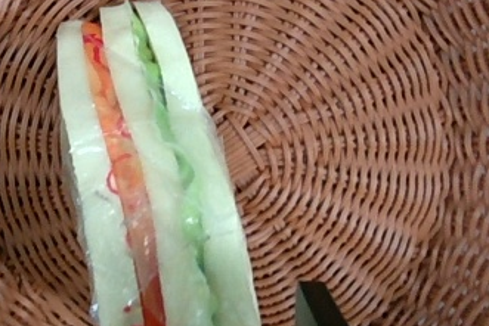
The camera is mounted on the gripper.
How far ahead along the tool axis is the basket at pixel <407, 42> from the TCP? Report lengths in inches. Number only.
4.0

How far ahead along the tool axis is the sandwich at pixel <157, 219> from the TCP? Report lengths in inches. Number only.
0.7

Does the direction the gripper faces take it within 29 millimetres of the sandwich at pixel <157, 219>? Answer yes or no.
Yes.

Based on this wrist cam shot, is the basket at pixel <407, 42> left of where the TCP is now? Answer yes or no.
No.

